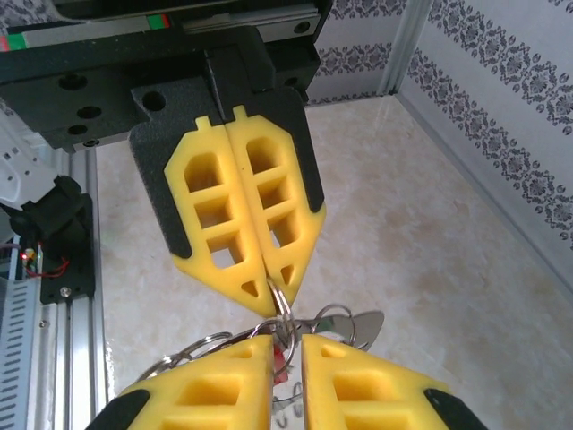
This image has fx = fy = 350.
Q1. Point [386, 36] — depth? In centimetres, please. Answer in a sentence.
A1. The distance from the camera to point [386, 36] comes out to 83.4 centimetres.

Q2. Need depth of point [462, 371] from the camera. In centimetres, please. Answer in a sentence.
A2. From the look of it, point [462, 371] is 49.5 centimetres from the camera.

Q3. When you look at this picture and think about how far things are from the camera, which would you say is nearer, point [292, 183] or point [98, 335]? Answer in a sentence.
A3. From the camera's viewpoint, the closer of point [292, 183] and point [98, 335] is point [292, 183].

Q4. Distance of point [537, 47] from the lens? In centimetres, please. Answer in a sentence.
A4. From the lens, point [537, 47] is about 58.1 centimetres away.

